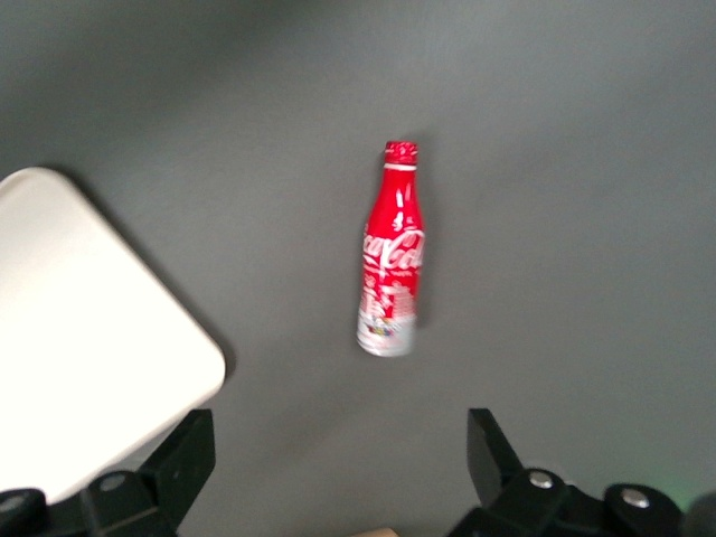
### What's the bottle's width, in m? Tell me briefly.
0.048 m or so.

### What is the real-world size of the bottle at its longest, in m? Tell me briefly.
around 0.185 m

